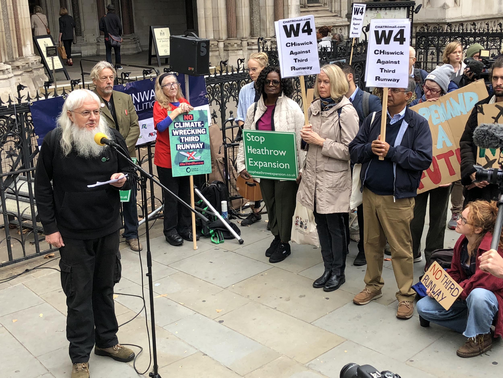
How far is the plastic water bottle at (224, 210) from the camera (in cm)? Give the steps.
Edge pixels: (224, 200), (224, 218)
Physical span ≈ 24.6 cm
Apparent span = 218 - 200 = 18 px
Focal length ≈ 580 px
Distance from the camera = focal length × physical span / apparent span = 580 × 24.6 / 18 = 792.7 cm
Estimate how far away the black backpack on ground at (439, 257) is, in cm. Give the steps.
Edge pixels: (424, 271), (453, 248)
Physical span ≈ 34.0 cm
Apparent span = √((453 - 424)² + (271 - 248)²) = 37 px
Distance from the camera = focal length × physical span / apparent span = 580 × 34.0 / 37 = 533.0 cm
